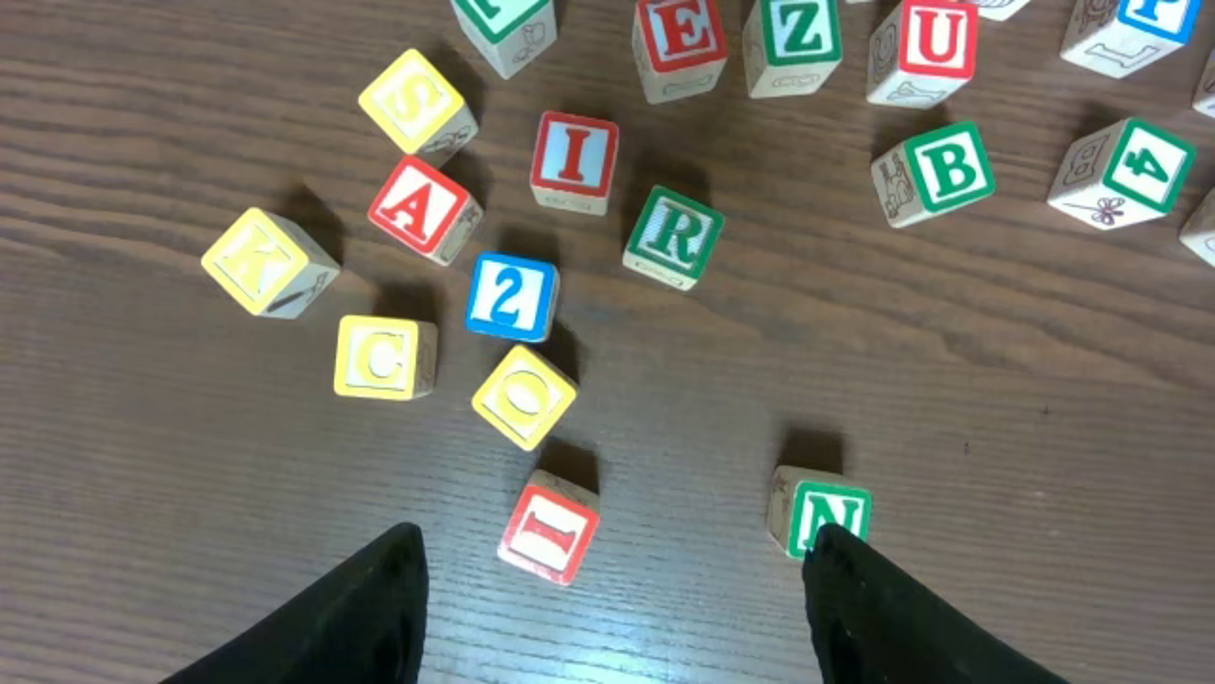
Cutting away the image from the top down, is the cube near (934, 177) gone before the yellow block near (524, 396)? Yes.
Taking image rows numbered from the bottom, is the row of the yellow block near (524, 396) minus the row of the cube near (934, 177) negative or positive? Negative.
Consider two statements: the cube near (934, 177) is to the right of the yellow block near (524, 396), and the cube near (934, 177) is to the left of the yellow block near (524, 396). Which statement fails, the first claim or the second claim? The second claim.
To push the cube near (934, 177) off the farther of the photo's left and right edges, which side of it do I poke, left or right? Right.
